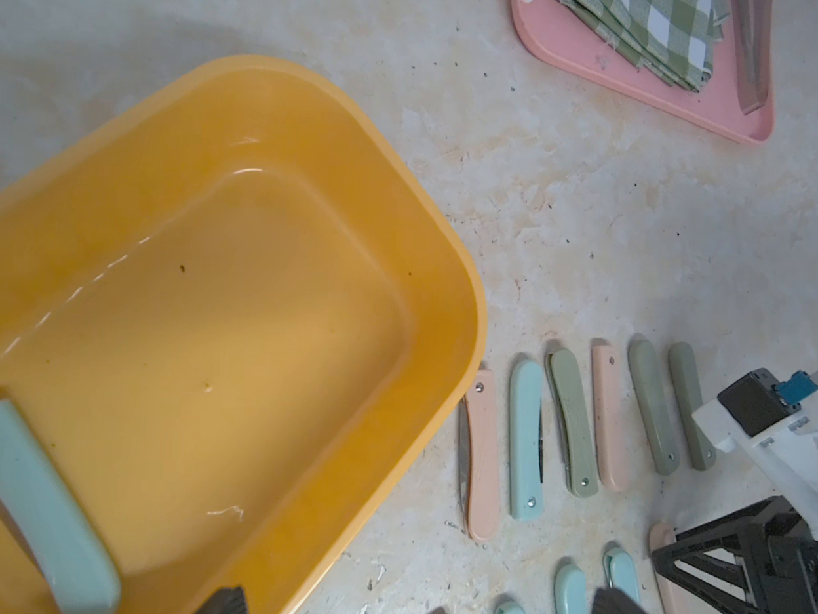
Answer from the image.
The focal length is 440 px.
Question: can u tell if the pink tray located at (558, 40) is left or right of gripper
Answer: Right.

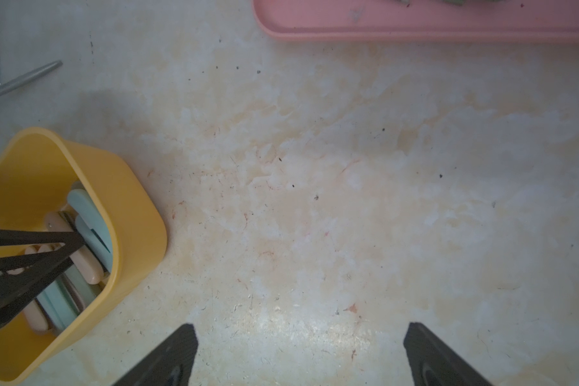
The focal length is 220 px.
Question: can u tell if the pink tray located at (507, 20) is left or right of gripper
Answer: Right.

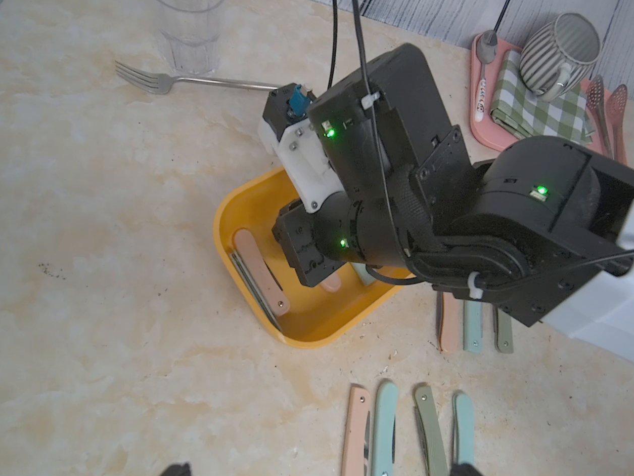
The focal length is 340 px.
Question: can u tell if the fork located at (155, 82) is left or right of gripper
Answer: Left.

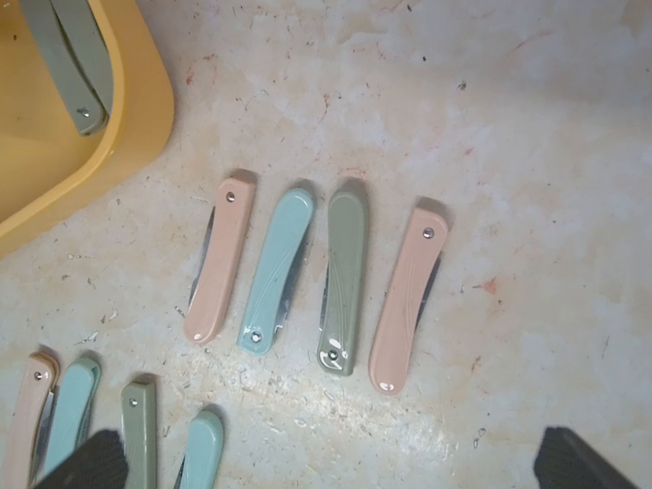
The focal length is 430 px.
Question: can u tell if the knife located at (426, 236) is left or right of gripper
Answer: Right.

